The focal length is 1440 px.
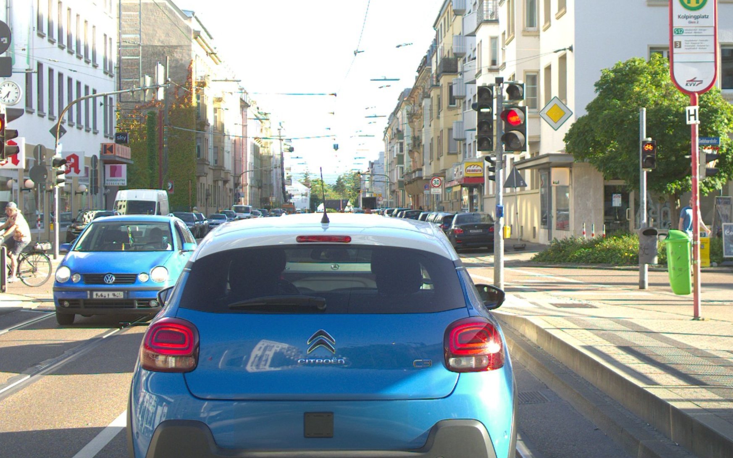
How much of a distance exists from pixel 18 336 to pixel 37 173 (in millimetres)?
37913

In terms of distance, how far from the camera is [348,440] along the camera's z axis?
5.82 m

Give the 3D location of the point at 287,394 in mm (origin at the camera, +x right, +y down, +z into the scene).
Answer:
(-320, 671, 5854)

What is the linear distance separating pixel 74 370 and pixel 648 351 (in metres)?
5.48

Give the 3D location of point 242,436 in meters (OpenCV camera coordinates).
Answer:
(-0.50, 0.83, 5.83)

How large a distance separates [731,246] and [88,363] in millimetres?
28070

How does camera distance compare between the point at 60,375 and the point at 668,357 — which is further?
the point at 60,375

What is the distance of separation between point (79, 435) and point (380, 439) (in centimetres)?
436

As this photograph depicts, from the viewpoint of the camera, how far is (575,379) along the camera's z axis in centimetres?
1191

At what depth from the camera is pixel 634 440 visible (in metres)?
8.94

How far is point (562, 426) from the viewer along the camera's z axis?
33.5 feet

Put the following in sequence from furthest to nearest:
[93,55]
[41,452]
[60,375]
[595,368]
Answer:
[93,55]
[60,375]
[595,368]
[41,452]

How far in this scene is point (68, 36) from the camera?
60.6 meters

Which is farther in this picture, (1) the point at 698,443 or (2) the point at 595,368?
(2) the point at 595,368

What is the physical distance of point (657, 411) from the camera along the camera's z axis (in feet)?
30.1

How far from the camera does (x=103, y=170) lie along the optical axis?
225 ft

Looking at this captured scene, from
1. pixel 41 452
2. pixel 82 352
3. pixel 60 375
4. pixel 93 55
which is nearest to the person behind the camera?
pixel 41 452

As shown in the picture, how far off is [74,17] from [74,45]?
5.06ft

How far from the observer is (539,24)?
190ft

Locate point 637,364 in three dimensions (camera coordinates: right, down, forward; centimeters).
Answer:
(211, 104, 1116)

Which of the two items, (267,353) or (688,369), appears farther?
(688,369)

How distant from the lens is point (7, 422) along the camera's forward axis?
10.4 meters

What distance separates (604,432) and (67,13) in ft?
176
